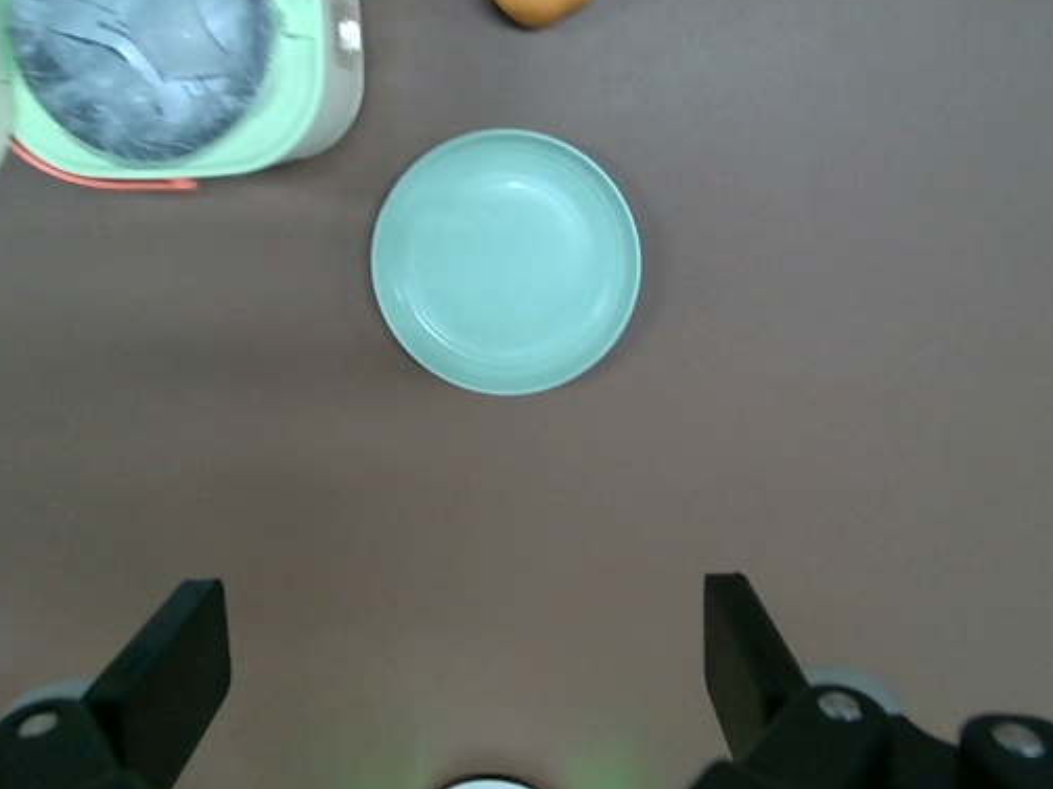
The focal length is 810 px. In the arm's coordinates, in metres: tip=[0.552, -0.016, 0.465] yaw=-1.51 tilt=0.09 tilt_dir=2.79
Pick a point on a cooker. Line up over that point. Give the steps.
Cooker: at (162, 19)
Spot straight below the gripper: (536, 231)
Error right in the image ≈ -0.183 m
Error up in the image ≈ 0.138 m
Image right, in the arm's axes = (cos(yaw), sin(yaw)) = (cos(-1.51), sin(-1.51)) = (0.061, -0.998)
Image up, in the arm's axes = (-sin(yaw), cos(yaw)) = (0.998, 0.061)
Move = error right × image right + error up × image up = -0.183 × (0.061, -0.998) + 0.138 × (0.998, 0.061) = (0.127, 0.191) m
Goal = tip + move = (0.552, -0.016) + (0.127, 0.191) = (0.679, 0.175) m
Length of the move = √(0.127² + 0.191²) = 0.229 m
Already lined up (within 0.02 m)? 0.229 ≥ 0.02, so no
